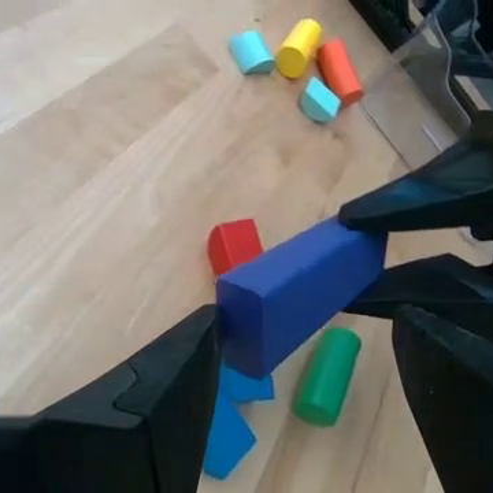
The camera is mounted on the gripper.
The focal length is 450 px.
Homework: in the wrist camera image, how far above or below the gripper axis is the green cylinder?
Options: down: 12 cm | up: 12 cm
down: 12 cm
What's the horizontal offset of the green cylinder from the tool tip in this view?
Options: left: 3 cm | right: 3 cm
right: 3 cm
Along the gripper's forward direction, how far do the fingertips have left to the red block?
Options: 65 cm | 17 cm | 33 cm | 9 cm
17 cm
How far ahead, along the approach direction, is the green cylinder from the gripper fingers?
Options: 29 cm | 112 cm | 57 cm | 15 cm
15 cm
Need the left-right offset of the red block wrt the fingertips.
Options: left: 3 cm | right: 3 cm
left: 3 cm
